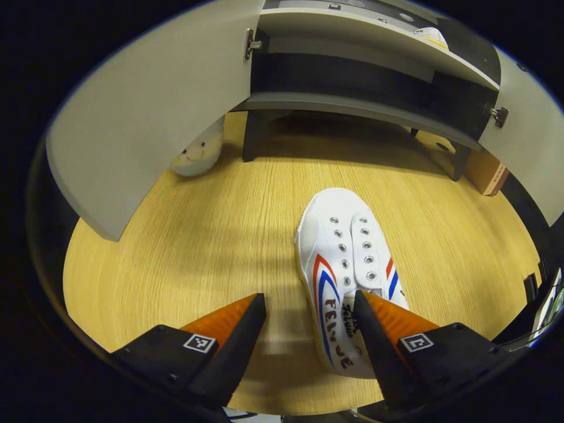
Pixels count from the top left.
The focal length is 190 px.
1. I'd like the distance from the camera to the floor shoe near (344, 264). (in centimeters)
14.7
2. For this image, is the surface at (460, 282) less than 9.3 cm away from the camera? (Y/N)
N.
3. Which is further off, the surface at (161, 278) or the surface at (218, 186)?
surface at (218, 186)
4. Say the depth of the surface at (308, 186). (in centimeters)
26.1
